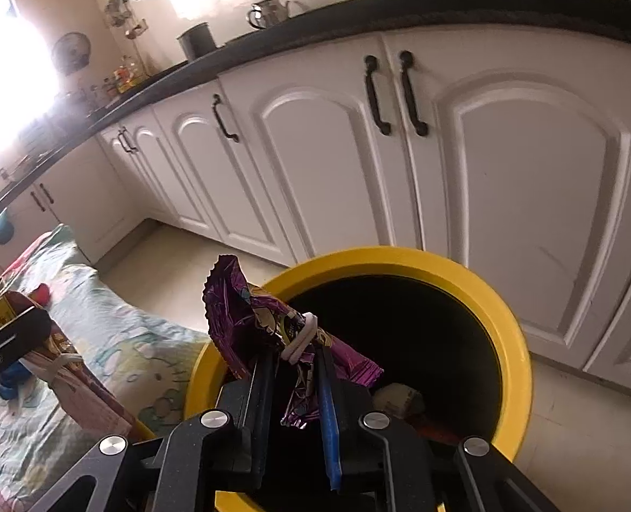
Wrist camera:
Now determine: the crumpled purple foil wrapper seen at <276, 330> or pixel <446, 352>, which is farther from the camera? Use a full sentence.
Between the crumpled purple foil wrapper seen at <276, 330> and pixel <446, 352>, the more distant from the lens is pixel <446, 352>.

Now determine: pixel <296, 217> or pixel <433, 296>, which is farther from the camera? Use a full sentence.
Between pixel <296, 217> and pixel <433, 296>, the more distant from the lens is pixel <296, 217>.

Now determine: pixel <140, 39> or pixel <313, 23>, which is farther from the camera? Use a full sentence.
Between pixel <140, 39> and pixel <313, 23>, the more distant from the lens is pixel <140, 39>.

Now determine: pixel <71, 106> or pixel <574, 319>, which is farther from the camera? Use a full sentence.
Between pixel <71, 106> and pixel <574, 319>, the more distant from the lens is pixel <71, 106>.

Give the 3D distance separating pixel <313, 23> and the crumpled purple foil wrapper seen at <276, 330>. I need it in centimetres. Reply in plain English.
Straight-line distance, pixel <313, 23> to the crumpled purple foil wrapper seen at <276, 330>: 46.2 cm.

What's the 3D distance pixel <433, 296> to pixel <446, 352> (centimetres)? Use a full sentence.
The estimated distance from pixel <446, 352> to pixel <433, 296> is 6.9 cm.

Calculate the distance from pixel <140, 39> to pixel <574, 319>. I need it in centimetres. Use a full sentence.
The Euclidean distance from pixel <140, 39> to pixel <574, 319> measures 233.7 cm.

